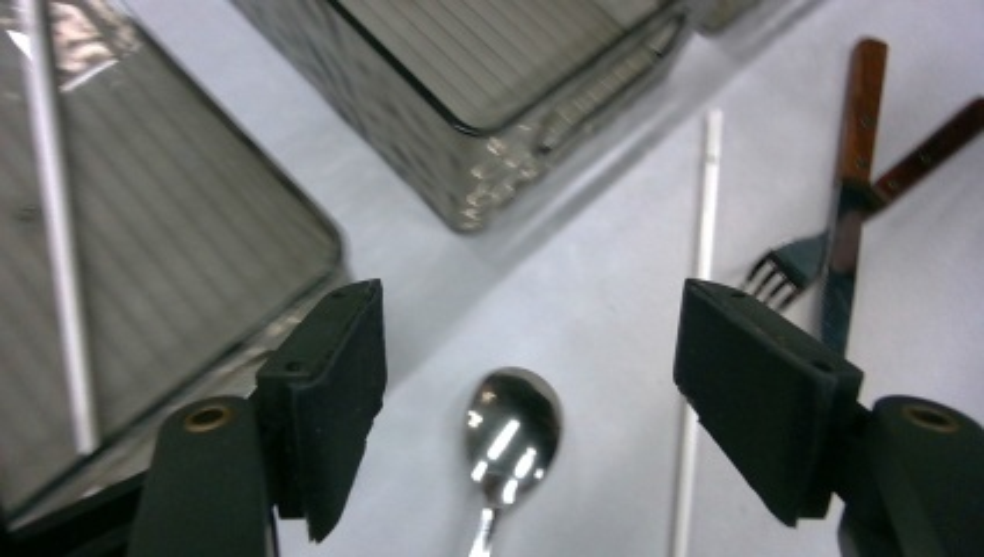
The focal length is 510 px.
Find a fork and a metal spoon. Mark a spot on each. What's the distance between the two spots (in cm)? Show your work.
Fork: at (787, 270), depth ~ 22.8 cm
Metal spoon: at (514, 411), depth ~ 19.2 cm
Offset in the image plane ~ 13.8 cm
Depth offset = 22.8 - 19.2 = 3.6 cm
Straight-line distance = sqrt(offset in the image plane**2 + depth offset**2) = sqrt(13.8**2 + 3.6**2) = 14.3 cm
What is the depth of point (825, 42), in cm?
28.1
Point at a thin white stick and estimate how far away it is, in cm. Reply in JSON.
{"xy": [715, 119], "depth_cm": 25.5}
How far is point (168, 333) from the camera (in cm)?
19.4
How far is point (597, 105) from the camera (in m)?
0.21
